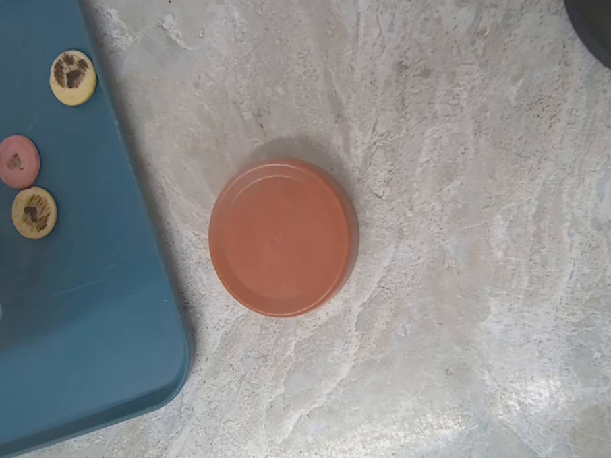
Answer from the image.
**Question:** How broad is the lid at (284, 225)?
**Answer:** Around 8.4 cm.

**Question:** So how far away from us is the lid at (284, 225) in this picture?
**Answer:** Around 25.2 cm.

